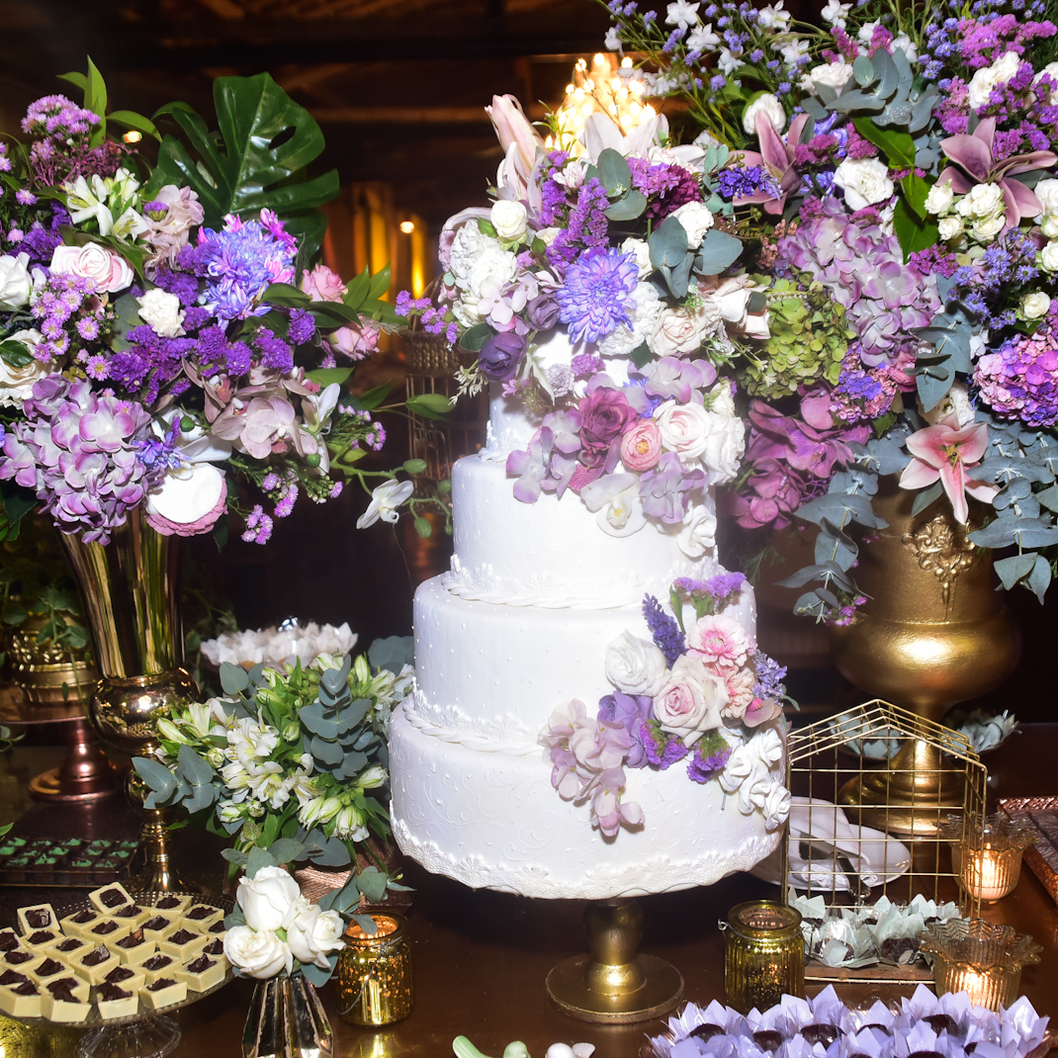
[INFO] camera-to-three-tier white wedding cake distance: 115 cm
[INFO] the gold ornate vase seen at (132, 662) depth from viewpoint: 147 cm
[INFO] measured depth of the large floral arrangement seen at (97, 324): 120 cm
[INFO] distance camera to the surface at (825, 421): 120 cm
